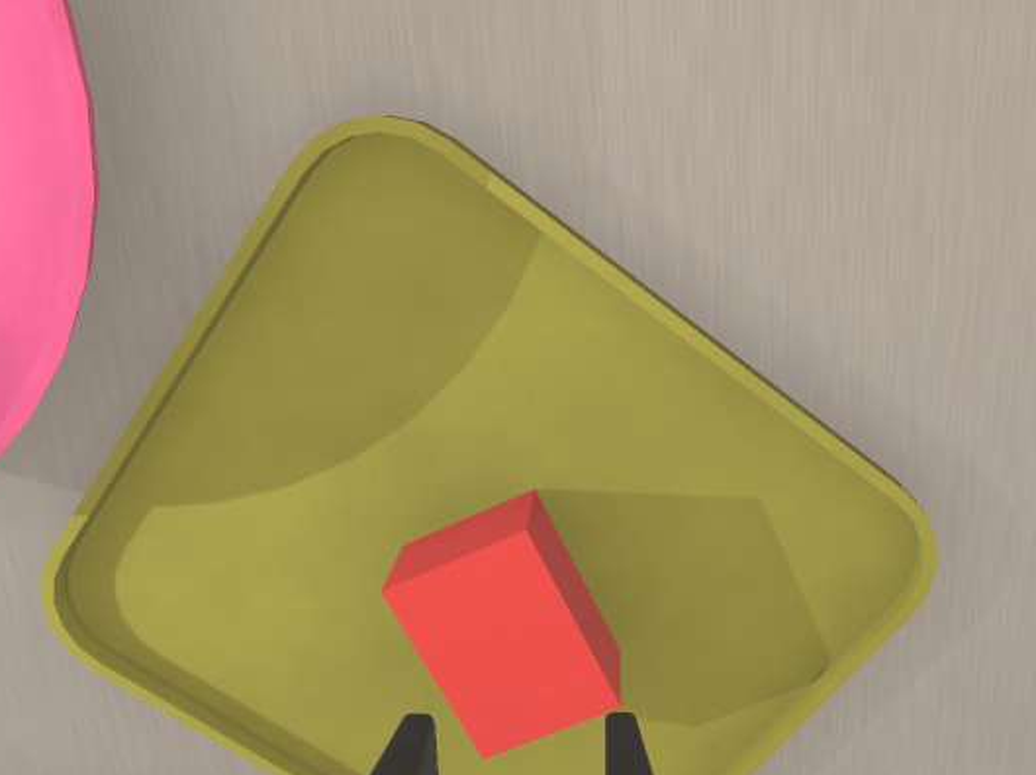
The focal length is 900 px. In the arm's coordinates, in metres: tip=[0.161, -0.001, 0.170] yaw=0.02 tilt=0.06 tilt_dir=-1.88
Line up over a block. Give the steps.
Block: pixel (506, 625)
Spot straight below the gripper: (566, 444)
Error right in the picture: about -0.014 m
Error up in the picture: about -0.038 m
Picture right, in the arm's axes = (cos(yaw), sin(yaw)) = (cos(0.02), sin(0.02)) = (1.000, 0.020)
Picture up, in the arm's axes = (-sin(yaw), cos(yaw)) = (-0.020, 1.000)
Move = error right * picture right + error up * picture up = -0.014 * (1.000, 0.020) + (-0.038) * (-0.020, 1.000) = (-0.013, -0.038) m
Target = tip + move = (0.161, -0.001) + (-0.013, -0.038) = (0.148, -0.039) m
Length of the move = sqrt((-0.013)^2 + (-0.038)^2) = 0.040 m
Lined up before moving (within 0.02 m)? 0.040 >= 0.02, so no
